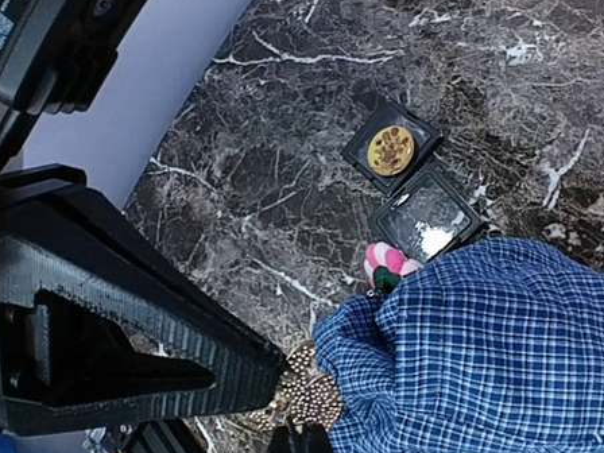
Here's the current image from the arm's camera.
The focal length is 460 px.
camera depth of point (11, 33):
85 millimetres
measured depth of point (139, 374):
123 millimetres
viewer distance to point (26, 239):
94 millimetres
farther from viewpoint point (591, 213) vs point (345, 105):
Point (345, 105)
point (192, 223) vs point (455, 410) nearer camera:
Point (455, 410)
